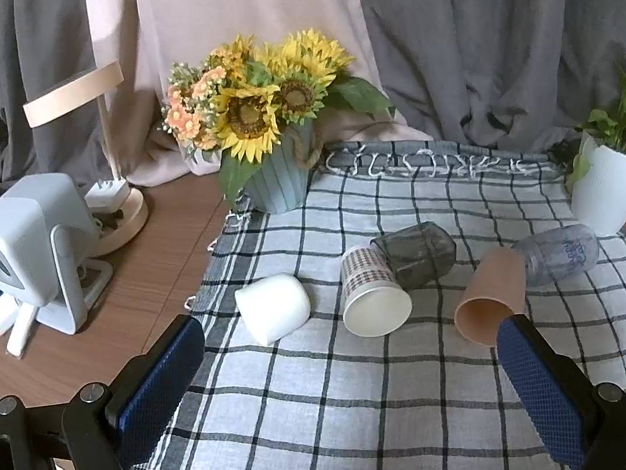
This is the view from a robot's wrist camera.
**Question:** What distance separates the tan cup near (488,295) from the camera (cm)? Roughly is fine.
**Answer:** 33 cm.

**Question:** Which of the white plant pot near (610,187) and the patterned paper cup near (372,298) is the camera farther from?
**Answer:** The white plant pot.

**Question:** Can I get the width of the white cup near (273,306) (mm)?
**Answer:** 74 mm.

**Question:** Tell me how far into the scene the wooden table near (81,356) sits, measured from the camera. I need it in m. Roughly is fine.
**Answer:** 0.34 m.

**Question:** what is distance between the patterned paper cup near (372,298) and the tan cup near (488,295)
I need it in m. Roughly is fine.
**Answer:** 0.12 m.

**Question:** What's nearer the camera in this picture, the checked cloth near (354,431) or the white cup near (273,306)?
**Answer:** The checked cloth.

